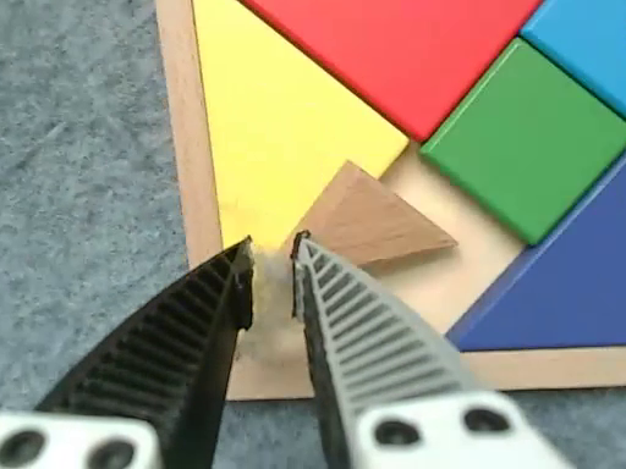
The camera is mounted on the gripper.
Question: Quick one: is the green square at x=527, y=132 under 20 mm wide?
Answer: nope

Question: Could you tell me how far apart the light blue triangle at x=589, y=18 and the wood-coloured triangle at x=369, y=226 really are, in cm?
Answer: 6.8 cm

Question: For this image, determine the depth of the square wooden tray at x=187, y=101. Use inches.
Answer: 5.5 in

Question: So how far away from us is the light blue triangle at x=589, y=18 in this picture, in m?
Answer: 0.124 m

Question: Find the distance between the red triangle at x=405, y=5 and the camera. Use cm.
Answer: 12.9 cm

